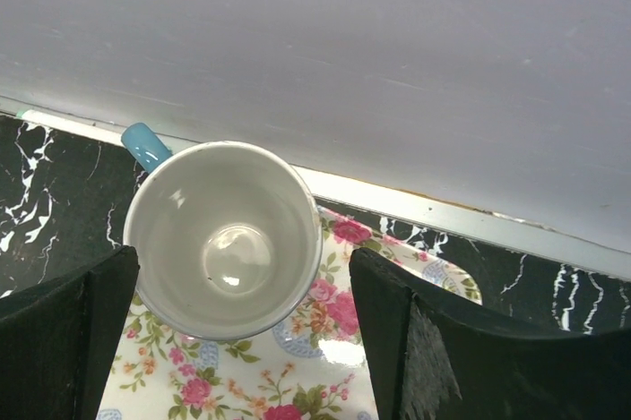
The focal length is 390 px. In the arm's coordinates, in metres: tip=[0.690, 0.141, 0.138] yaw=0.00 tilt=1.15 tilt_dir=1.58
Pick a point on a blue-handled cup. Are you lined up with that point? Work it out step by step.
Blue-handled cup: pixel (222, 227)
Spot straight below the gripper: (246, 270)
Offset right in the image ≈ -0.012 m
Offset up in the image ≈ 0.020 m
Image right, in the arm's axes = (cos(yaw), sin(yaw)) = (cos(0.00), sin(0.00)) = (1.000, 0.000)
Image up, in the arm's axes = (-sin(yaw), cos(yaw)) = (0.000, 1.000)
Move = offset right * image right + offset up * image up = -0.012 * (1.000, 0.000) + 0.020 * (0.000, 1.000) = (-0.012, 0.020) m
Goal = tip + move = (0.690, 0.141) + (-0.012, 0.020) = (0.678, 0.161) m
Distance to move = sqrt((-0.012)^2 + 0.020^2) = 0.023 m
Lined up (within 0.02 m)? 0.023 >= 0.02, so no
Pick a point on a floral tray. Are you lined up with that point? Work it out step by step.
Floral tray: pixel (288, 374)
Spot straight below the gripper: (246, 270)
Offset right in the image ≈ 0.023 m
Offset up in the image ≈ -0.057 m
Image right, in the arm's axes = (cos(yaw), sin(yaw)) = (cos(0.00), sin(0.00)) = (1.000, 0.000)
Image up, in the arm's axes = (-sin(yaw), cos(yaw)) = (0.000, 1.000)
Move = offset right * image right + offset up * image up = 0.023 * (1.000, 0.000) + (-0.057) * (0.000, 1.000) = (0.023, -0.057) m
Goal = tip + move = (0.690, 0.141) + (0.023, -0.057) = (0.713, 0.084) m
Distance to move = sqrt(0.023^2 + (-0.057)^2) = 0.061 m
Lined up (within 0.02 m)? 0.061 >= 0.02, so no
